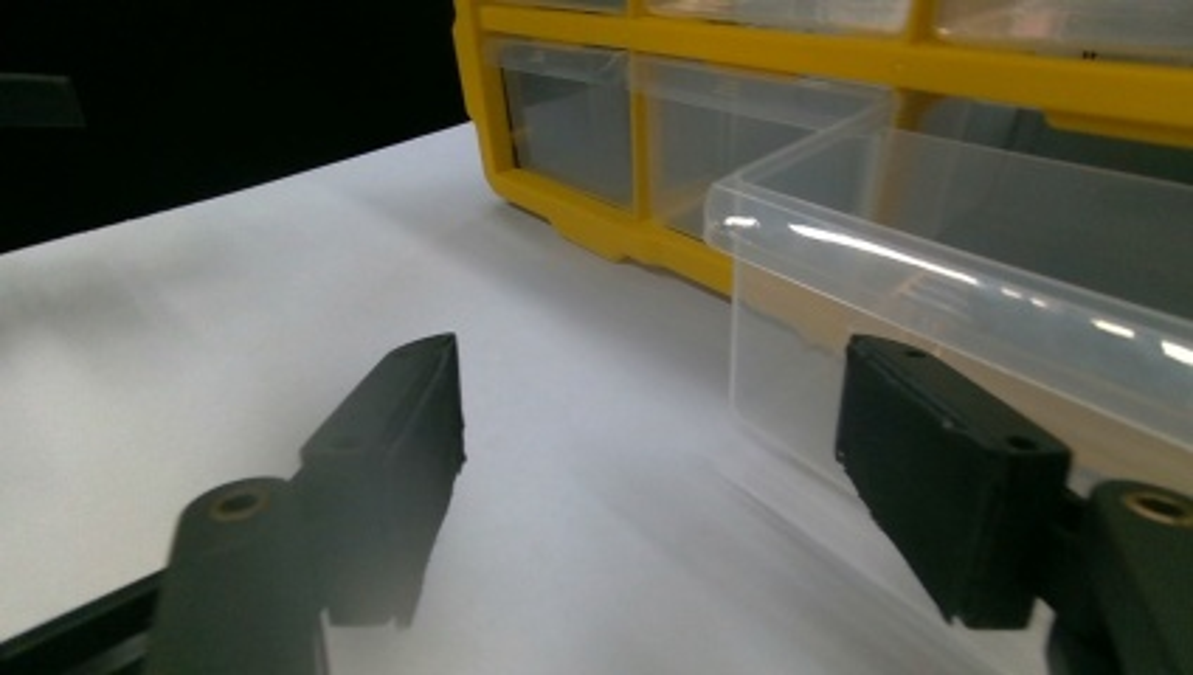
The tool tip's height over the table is 8.9 cm.
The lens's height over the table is 16.0 cm.
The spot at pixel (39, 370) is 0.0 cm above the table.
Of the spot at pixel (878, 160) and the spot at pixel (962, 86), the spot at pixel (878, 160) is lower.
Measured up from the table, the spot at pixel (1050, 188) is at 8.9 cm.
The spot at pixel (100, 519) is 0.0 cm above the table.
